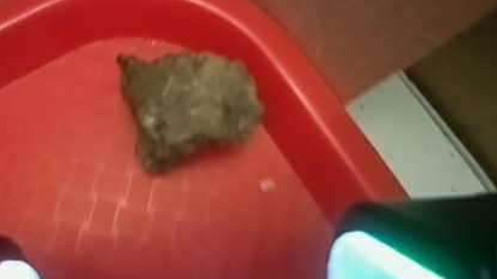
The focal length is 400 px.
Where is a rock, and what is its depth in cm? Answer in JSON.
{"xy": [189, 108], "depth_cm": 9.7}
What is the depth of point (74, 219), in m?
0.108
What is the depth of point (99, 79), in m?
0.122
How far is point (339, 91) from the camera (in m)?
0.110
